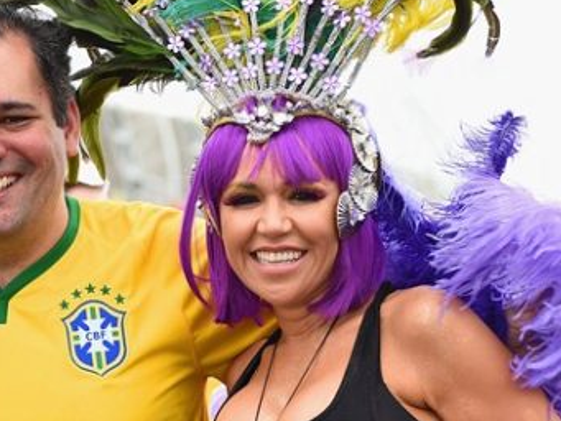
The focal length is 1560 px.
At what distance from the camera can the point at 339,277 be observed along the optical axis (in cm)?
291

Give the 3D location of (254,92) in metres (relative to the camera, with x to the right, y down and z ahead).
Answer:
(-0.05, -0.22, 2.96)

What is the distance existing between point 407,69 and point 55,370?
0.96 metres

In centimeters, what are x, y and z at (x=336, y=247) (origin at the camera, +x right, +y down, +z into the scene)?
(10, 7, 289)

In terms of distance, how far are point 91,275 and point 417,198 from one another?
693 millimetres

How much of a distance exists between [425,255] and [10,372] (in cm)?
84

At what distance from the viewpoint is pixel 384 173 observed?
297 cm

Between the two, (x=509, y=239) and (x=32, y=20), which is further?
(x=32, y=20)

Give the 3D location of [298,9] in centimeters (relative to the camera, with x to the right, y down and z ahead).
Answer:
(3, -39, 307)

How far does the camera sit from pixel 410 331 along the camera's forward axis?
277 cm

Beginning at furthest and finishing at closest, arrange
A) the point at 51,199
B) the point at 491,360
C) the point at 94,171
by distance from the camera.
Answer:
the point at 94,171 → the point at 51,199 → the point at 491,360

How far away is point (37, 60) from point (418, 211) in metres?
0.85

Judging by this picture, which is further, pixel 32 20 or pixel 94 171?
pixel 94 171

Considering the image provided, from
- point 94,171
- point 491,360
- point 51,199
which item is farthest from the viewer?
point 94,171

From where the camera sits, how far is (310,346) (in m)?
2.93

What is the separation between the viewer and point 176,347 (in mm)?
3171

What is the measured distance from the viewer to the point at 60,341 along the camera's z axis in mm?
3090

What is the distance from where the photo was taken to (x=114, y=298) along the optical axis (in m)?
3.18

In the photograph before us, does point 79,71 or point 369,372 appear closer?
point 369,372

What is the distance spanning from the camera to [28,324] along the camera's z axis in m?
3.11

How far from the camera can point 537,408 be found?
2716mm

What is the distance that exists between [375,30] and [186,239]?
550mm

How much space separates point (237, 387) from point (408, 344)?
412mm
